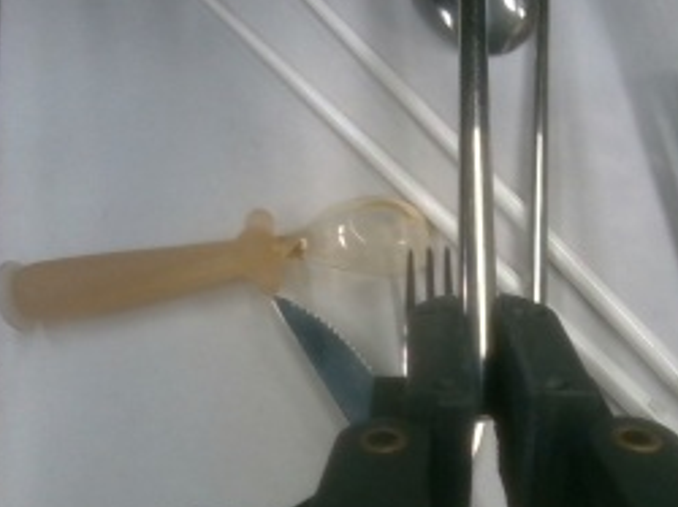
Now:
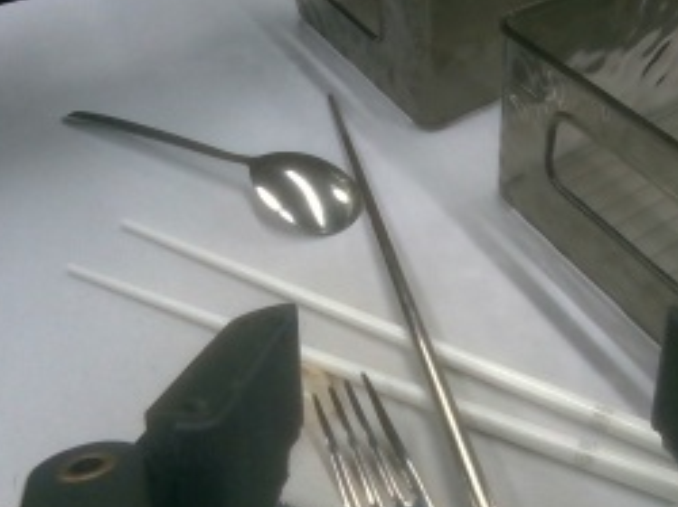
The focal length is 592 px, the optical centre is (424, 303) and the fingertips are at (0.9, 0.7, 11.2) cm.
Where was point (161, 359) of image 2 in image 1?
[266, 134]
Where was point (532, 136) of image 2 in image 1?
out of view
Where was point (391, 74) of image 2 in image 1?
out of view
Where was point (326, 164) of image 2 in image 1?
out of view
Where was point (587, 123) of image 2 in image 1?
out of view
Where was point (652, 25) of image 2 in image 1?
out of view
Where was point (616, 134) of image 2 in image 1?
out of view
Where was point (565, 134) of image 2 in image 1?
out of view
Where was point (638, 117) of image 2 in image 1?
out of view
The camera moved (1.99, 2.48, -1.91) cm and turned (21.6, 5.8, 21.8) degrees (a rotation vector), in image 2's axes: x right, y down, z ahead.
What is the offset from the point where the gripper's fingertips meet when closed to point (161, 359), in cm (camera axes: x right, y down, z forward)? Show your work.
Match in image 1: (266, 134)
Lens distortion: small
Corrected for the turn = (266, 134) rotated by (-21.6, -5.8, -21.8) degrees = (193, 438)
Shift in y = 438 - 359 = 79 px
Pixels from centre = 438 - 303 = 135 px
Depth = (focal length · move down - pixels from centre · move ahead) / shift = (592 · 2.48 - 135 · (-1.91)) / 79 = (1468.16 - (-257.85)) / 79 = 1726.01 / 79 = 21.8 cm
Right of the camera = (x - centre x) · depth / focal length = (161 - 424) · 21.8 / 592 = -9.7 cm
Down from the camera = (y - centre y) · depth / focal length = (359 - 303) · 21.8 / 592 = 2.1 cm
Offset = (right, down, depth) - fingertips = (-9.7, 2.1, 21.8) - (0.9, 0.7, 11.2) = (-10.6, 1.4, 10.6) cm
Is that point where the fingertips would close? no
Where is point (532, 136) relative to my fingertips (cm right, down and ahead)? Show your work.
Match in image 1: out of view, so can't triangulate
Depth by eye ≈ 21.2 cm
Right of the camera = (x - centre x) · depth / focal length = (532 - 424) · 21.2 / 592 = 3.9 cm
Down from the camera = (y - centre y) · depth / focal length = (136 - 303) · 21.2 / 592 = -6.0 cm
Offset = (right, down, depth) - fingertips = (3.9, -6.0, 21.2) - (0.9, 0.7, 11.2) = (3.0, -6.7, 10.0) cm
Is that point where the fingertips would close? no
